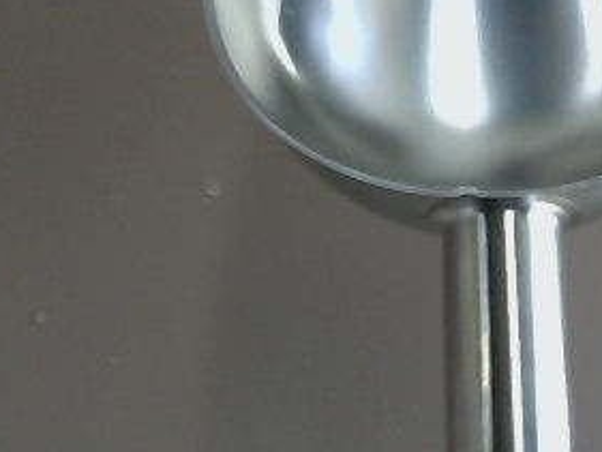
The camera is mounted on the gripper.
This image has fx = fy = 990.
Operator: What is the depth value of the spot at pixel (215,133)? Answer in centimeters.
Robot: 37 cm.
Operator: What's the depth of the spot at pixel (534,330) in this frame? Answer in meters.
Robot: 0.11 m.
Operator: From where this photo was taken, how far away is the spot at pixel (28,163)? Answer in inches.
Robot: 15 in.
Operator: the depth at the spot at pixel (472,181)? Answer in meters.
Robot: 0.12 m.
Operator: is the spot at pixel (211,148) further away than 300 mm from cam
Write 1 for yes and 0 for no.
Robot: 1
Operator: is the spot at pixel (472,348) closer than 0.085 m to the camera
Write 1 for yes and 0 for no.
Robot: 0
